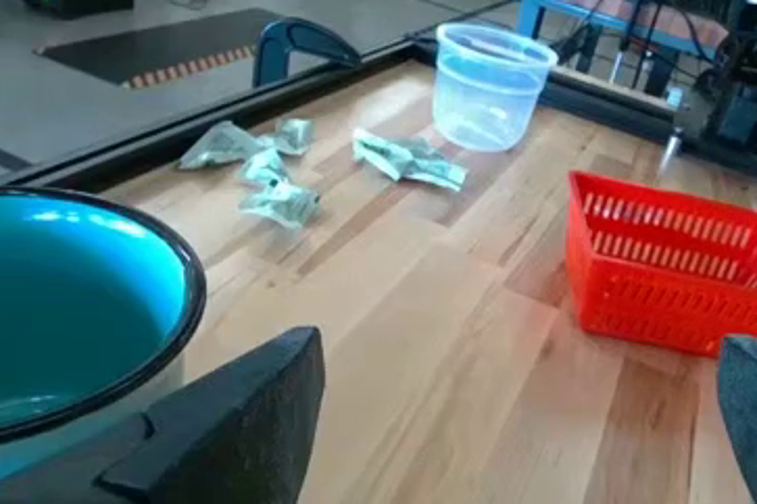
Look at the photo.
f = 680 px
how far to the teal cup from the fingertips
(Unit: centimetres) Roughly is fine. Write numbers in words.
twenty-one centimetres

